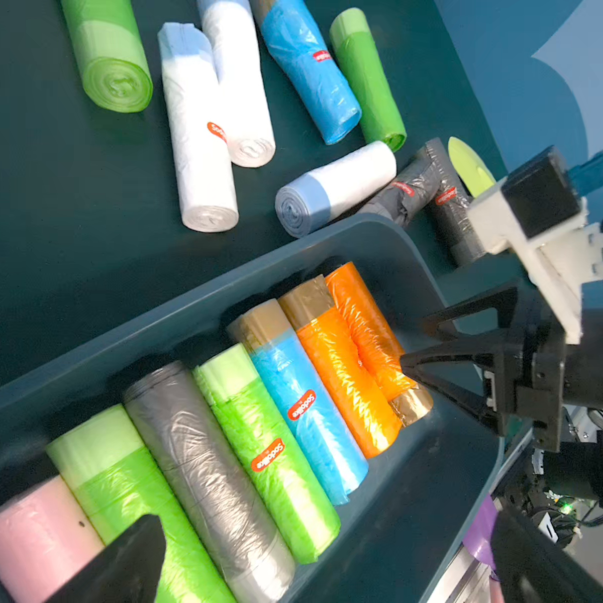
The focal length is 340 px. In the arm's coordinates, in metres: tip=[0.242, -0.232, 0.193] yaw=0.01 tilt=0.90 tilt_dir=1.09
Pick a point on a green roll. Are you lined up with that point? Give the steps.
Green roll: at (266, 446)
Where the gripper would land, going straight down: (213, 469)
Error right in the image ~ 0.033 m
Error up in the image ~ 0.012 m
Image right, in the arm's axes = (cos(yaw), sin(yaw)) = (cos(0.01), sin(0.01)) = (1.000, 0.010)
Image up, in the arm's axes = (-sin(yaw), cos(yaw)) = (-0.010, 1.000)
Move = error right * image right + error up * image up = 0.033 * (1.000, 0.010) + 0.012 * (-0.010, 1.000) = (0.033, 0.012) m
Goal = tip + move = (0.242, -0.232) + (0.033, 0.012) = (0.275, -0.220) m
Distance to move = sqrt(0.033**2 + 0.012**2) = 0.035 m
Lined up (within 0.02 m)? 0.035 >= 0.02, so no
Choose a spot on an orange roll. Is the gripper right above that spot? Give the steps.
Orange roll: at (316, 319)
Where the gripper would land, going straight down: (213, 469)
Error right in the image ~ 0.070 m
Error up in the image ~ 0.099 m
Image right, in the arm's axes = (cos(yaw), sin(yaw)) = (cos(0.01), sin(0.01)) = (1.000, 0.010)
Image up, in the arm's axes = (-sin(yaw), cos(yaw)) = (-0.010, 1.000)
Move = error right * image right + error up * image up = 0.070 * (1.000, 0.010) + 0.099 * (-0.010, 1.000) = (0.069, 0.100) m
Goal = tip + move = (0.242, -0.232) + (0.069, 0.100) = (0.311, -0.132) m
Distance to move = sqrt(0.069**2 + 0.100**2) = 0.121 m
Lined up (within 0.02 m)? 0.121 >= 0.02, so no
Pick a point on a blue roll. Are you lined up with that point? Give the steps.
Blue roll: at (286, 21)
Where the gripper would land, going straight down: (213, 469)
Error right in the image ~ 0.029 m
Error up in the image ~ 0.360 m
Image right, in the arm's axes = (cos(yaw), sin(yaw)) = (cos(0.01), sin(0.01)) = (1.000, 0.010)
Image up, in the arm's axes = (-sin(yaw), cos(yaw)) = (-0.010, 1.000)
Move = error right * image right + error up * image up = 0.029 * (1.000, 0.010) + 0.360 * (-0.010, 1.000) = (0.025, 0.360) m
Goal = tip + move = (0.242, -0.232) + (0.025, 0.360) = (0.267, 0.128) m
Distance to move = sqrt(0.025**2 + 0.360**2) = 0.361 m
Lined up (within 0.02 m)? 0.361 >= 0.02, so no
